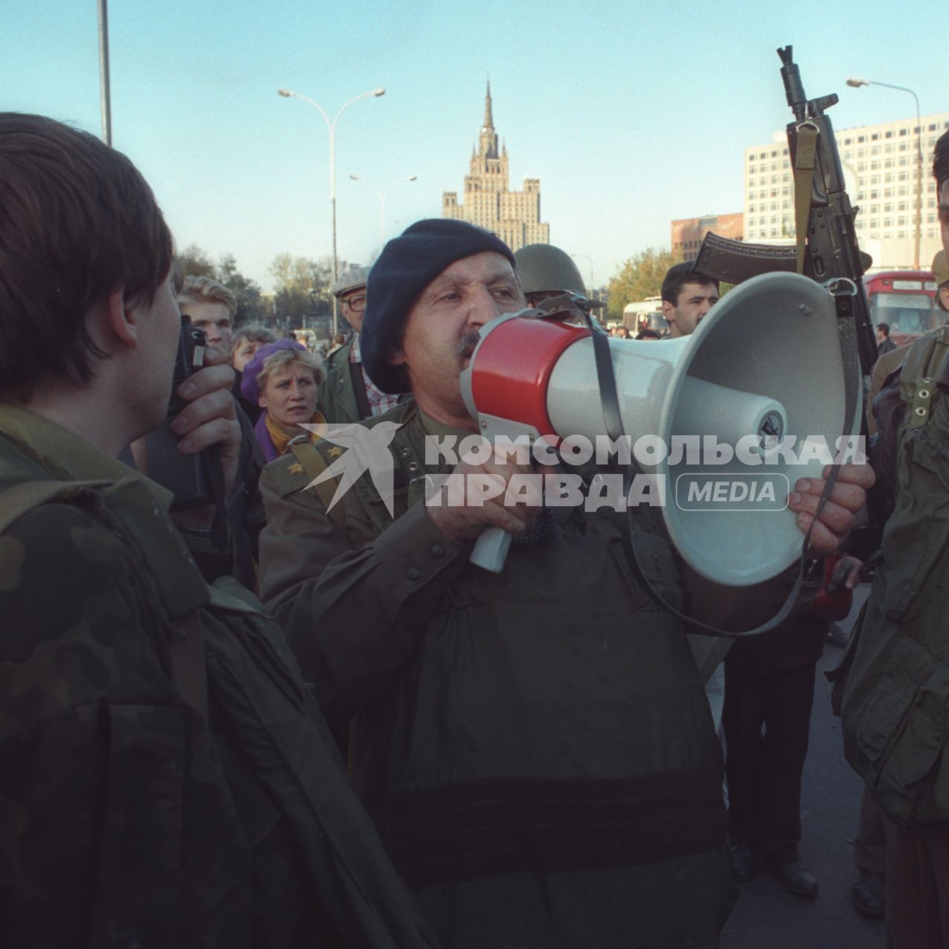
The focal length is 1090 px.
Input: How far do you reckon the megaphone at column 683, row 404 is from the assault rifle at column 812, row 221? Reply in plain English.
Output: Measured point to point, the megaphone at column 683, row 404 and the assault rifle at column 812, row 221 are 54.0 centimeters apart.
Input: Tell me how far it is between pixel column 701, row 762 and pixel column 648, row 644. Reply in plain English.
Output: As the crow flies, pixel column 701, row 762 to pixel column 648, row 644 is 13.9 centimeters.
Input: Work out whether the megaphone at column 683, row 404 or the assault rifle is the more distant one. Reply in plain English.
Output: Ranking the megaphone at column 683, row 404 and the assault rifle by depth, the farther comes out as the assault rifle.
